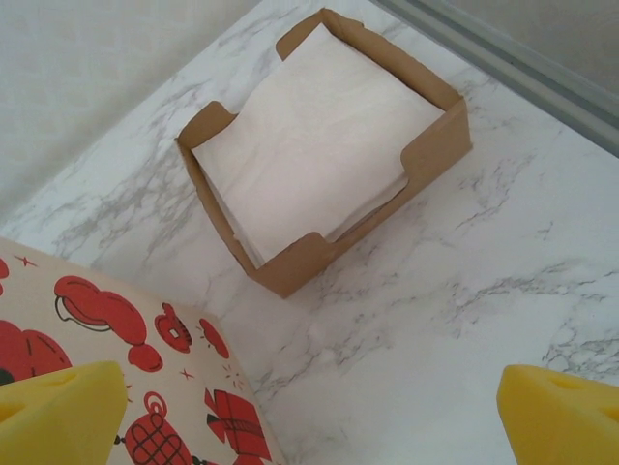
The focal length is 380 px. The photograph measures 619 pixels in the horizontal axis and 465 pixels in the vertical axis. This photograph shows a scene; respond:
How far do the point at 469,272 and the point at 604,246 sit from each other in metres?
0.085

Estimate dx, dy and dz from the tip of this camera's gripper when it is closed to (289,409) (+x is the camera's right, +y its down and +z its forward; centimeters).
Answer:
(-1.6, 9.6, 19.7)

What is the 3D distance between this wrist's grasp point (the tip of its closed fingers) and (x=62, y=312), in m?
0.166

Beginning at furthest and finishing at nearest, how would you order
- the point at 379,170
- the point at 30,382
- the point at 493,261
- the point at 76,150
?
1. the point at 76,150
2. the point at 379,170
3. the point at 493,261
4. the point at 30,382

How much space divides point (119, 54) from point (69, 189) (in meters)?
0.207

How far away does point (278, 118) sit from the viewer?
38.1cm

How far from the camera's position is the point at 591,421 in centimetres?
6.4

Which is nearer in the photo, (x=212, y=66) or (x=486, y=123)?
(x=486, y=123)

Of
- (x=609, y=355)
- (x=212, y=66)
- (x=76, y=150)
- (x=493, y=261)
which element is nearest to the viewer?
(x=609, y=355)

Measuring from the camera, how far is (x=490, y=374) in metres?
0.245

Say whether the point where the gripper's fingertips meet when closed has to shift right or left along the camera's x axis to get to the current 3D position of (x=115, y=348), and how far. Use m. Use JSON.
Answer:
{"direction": "left", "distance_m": 0.108}

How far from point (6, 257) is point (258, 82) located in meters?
0.355

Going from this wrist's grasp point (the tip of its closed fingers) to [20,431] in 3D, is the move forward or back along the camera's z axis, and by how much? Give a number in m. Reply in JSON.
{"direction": "back", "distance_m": 0.030}

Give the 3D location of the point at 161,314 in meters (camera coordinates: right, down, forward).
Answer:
(-0.108, 0.057, 0.276)

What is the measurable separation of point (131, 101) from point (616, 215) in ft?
2.008

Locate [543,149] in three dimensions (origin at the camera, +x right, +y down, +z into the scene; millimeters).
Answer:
(180, -66, 290)

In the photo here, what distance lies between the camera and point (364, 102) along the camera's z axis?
34.7 cm

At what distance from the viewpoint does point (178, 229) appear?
1.387 feet

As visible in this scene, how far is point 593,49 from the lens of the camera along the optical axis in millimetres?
311

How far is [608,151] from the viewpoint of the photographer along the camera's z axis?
28.5 centimetres

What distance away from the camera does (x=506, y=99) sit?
1.055 feet

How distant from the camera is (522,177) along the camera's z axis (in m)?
0.288

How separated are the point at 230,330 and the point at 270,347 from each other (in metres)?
0.045

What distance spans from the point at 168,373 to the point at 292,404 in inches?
4.09

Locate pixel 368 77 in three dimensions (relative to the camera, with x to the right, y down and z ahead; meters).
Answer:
(0.056, -0.149, 0.356)

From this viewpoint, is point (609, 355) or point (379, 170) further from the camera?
point (379, 170)
